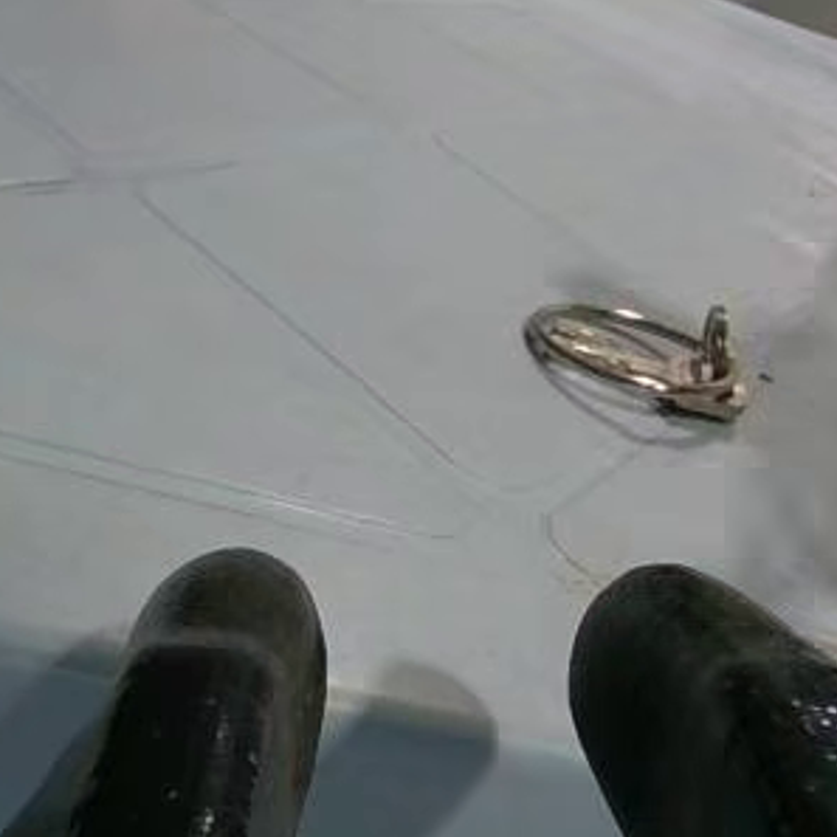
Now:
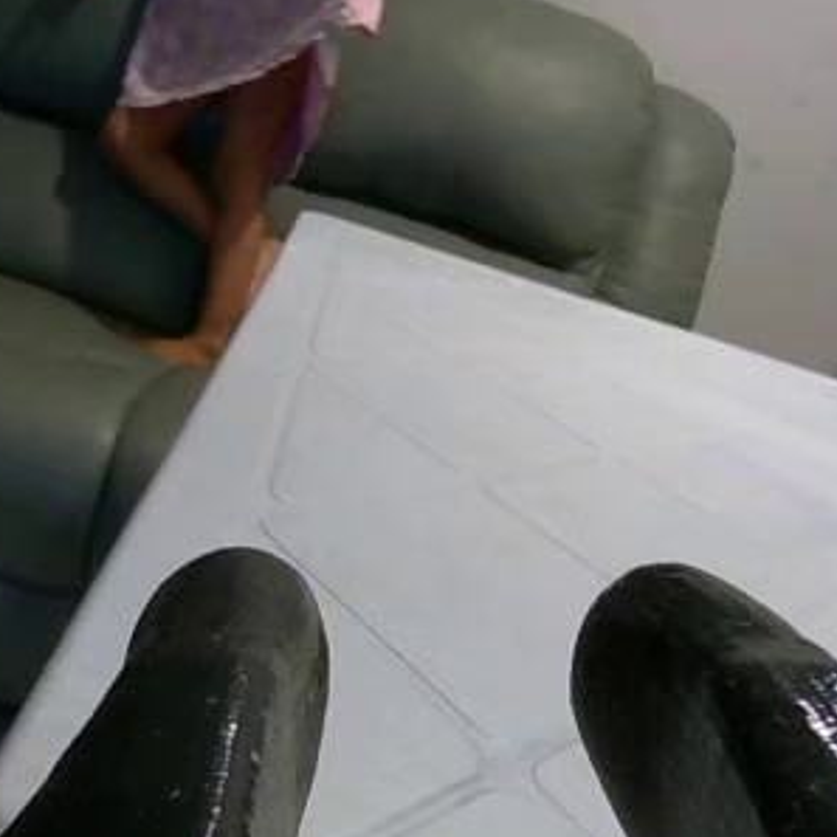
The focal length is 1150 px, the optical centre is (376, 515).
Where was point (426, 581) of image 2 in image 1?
[92, 57]
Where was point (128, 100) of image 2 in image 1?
out of view
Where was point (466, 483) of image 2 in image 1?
out of view
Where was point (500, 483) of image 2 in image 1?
[229, 4]
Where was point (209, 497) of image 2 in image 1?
out of view
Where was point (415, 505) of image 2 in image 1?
[110, 6]
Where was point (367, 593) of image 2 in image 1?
[10, 57]
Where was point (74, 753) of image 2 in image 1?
on the gripper
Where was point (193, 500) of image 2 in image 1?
out of view
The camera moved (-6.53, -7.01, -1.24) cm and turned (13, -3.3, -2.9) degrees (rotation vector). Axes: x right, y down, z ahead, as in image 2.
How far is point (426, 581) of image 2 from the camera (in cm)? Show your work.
In image 1: (92, 57)
Lens distortion: small
With the camera's turn undone = (92, 57) rotated by (-13, 3.3, 2.9) degrees = (192, 331)
Parallax in y = 331 - 581 = -250 px
Pixels from centre = 331 - 515 = -184 px
Depth = (focal length * move down - pixels from centre * move ahead) / parallax = (1150 * (-7.01) - (-184) * (-1.24)) / (-250) = (-8061.5 - 228.16) / (-250) = -8289.66 / (-250) = 33.2 cm
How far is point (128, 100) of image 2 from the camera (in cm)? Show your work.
In image 1: out of view, so can't triangulate
Depth ~ 135.0 cm
